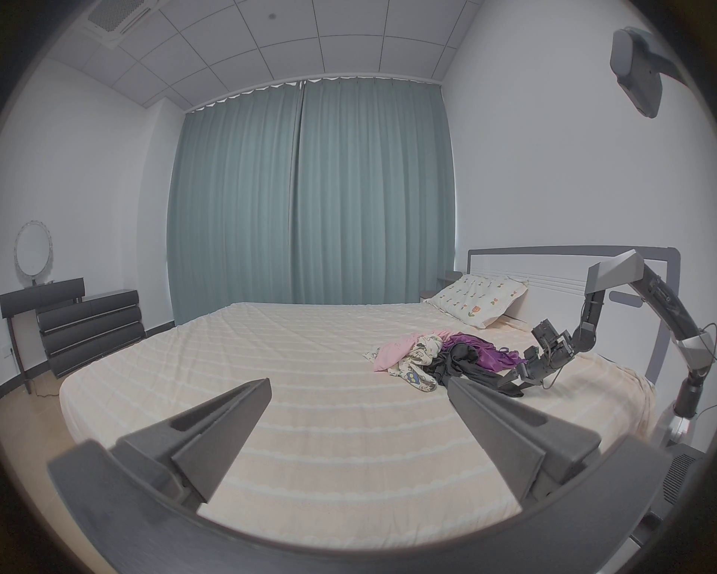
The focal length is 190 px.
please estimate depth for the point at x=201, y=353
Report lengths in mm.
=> approximately 633 mm
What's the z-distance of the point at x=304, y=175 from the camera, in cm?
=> approximately 171.5 cm
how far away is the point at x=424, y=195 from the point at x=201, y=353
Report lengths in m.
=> approximately 2.090 m
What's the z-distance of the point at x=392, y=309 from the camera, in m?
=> approximately 1.384 m
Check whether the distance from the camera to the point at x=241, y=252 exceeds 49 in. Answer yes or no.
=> yes
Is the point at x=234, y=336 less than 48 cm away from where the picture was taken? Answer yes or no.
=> no
